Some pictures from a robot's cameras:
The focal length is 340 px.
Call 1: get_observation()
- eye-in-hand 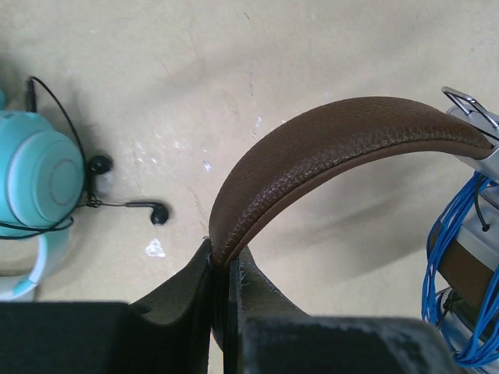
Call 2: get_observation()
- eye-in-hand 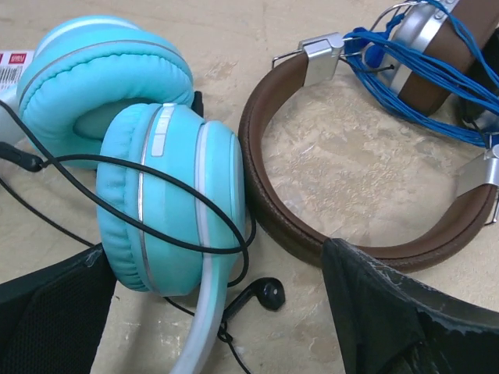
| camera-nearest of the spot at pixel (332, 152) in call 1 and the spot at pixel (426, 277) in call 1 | the spot at pixel (332, 152) in call 1 |
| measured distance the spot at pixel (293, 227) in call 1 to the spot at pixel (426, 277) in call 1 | 0.116 m |
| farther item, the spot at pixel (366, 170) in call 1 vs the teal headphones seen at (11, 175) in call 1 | the spot at pixel (366, 170) in call 1 |
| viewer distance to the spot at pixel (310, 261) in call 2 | 0.180 m |
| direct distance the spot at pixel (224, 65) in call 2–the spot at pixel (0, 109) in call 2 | 0.148 m |
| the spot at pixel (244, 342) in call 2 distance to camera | 0.168 m |
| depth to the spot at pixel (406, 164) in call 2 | 0.223 m |
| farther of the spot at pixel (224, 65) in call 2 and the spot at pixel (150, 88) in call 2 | the spot at pixel (224, 65) in call 2 |
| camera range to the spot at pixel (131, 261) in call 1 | 0.289 m |
